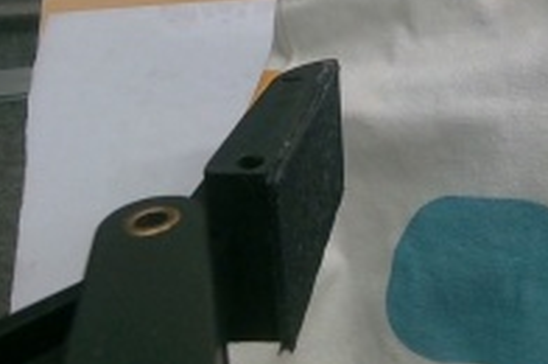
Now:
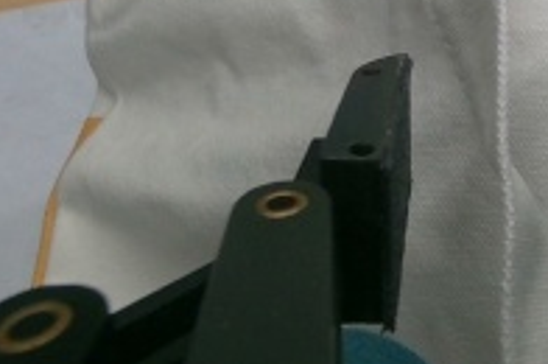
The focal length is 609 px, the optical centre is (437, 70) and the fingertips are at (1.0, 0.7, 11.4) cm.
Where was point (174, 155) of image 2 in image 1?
[361, 89]
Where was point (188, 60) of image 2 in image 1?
[371, 22]
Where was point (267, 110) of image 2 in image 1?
[441, 60]
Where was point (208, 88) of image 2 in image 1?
[386, 44]
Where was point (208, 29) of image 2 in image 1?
out of view
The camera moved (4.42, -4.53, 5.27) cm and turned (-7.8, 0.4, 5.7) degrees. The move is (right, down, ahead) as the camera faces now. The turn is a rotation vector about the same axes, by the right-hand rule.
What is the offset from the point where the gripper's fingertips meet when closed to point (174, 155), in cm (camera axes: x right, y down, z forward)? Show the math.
Same point in image 1: (361, 89)
Lens distortion: small
Without the rotation = (361, 89) rotated by (7.8, -0.4, -5.7) degrees = (354, 14)
Parallax in x = 354 - 174 = 180 px
Pixels from centre = 354 - 437 = -83 px
Depth = (focal length * move right - pixels from centre * move ahead) / parallax = (609 * 4.42 - (-83) * 5.27) / 180 = (2691.78 - (-437.41)) / 180 = 3129.19 / 180 = 17.4 cm
Right of the camera = (x - centre x) * depth / focal length = (174 - 437) * 17.4 / 609 = -7.5 cm
Down from the camera = (y - centre y) * depth / focal length = (155 - 70) * 17.4 / 609 = 2.4 cm
From the fingertips = (right, down, depth) - fingertips = (-7.5, 2.4, 17.4) - (1.0, 0.7, 11.4) = (-8.5, 1.7, 6.0) cm
Would closing now pinch that exact spot? no
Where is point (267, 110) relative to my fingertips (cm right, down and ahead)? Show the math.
Same point in image 1: (441, 60)
Lens distortion: small
Without the rotation = (441, 60) rotated by (7.8, -0.4, -5.7) degrees = (432, -24)
Parallax in x = 432 - 267 = 165 px
Pixels from centre = 432 - 437 = -5 px
Depth = (focal length * move right - pixels from centre * move ahead) / parallax = (609 * 4.42 - (-5) * 5.27) / 165 = (2691.78 - (-26.35)) / 165 = 2718.13 / 165 = 16.5 cm
Right of the camera = (x - centre x) * depth / focal length = (267 - 437) * 16.5 / 609 = -4.6 cm
Down from the camera = (y - centre y) * depth / focal length = (110 - 70) * 16.5 / 609 = 1.1 cm
From the fingertips = (right, down, depth) - fingertips = (-4.6, 1.1, 16.5) - (1.0, 0.7, 11.4) = (-5.6, 0.4, 5.1) cm
Would closing now pinch that exact spot? no
